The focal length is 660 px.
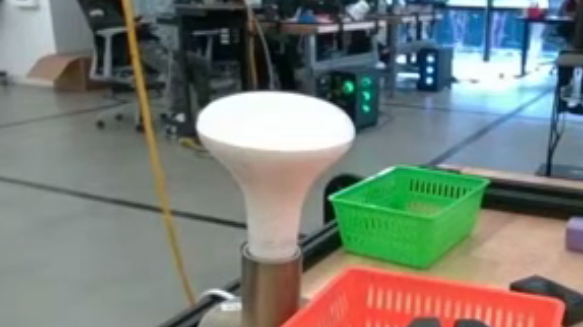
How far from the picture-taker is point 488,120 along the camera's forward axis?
4.130 m

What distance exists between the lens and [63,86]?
5.899m

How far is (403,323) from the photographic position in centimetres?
44.3

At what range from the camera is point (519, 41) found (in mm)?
4727

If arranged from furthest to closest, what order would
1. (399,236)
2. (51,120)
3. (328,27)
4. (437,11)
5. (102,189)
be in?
(51,120) > (437,11) > (328,27) > (102,189) > (399,236)

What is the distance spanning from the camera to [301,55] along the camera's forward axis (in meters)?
4.361

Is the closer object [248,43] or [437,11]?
[248,43]

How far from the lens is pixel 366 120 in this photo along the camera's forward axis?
13.991ft

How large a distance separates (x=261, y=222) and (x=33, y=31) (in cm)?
569.3

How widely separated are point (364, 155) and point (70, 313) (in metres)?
1.764

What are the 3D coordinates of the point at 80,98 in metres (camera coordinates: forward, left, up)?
(5.600, 1.655, 0.500)

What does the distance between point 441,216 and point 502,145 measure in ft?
10.331

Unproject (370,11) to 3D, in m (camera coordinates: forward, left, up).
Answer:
(4.579, -0.556, 1.032)

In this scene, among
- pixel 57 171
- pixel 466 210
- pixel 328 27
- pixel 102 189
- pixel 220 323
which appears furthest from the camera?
pixel 328 27

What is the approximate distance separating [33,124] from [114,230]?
2283mm

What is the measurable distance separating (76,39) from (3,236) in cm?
301.2

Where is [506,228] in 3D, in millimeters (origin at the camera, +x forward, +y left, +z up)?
(689, -234, -70)

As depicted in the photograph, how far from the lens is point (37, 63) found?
5.750 meters

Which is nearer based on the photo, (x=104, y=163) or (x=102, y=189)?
(x=102, y=189)

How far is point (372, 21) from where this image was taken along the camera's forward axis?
4452mm

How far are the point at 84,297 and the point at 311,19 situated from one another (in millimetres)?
2557

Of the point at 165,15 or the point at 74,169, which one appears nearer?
the point at 74,169

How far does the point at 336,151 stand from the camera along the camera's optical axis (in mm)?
381
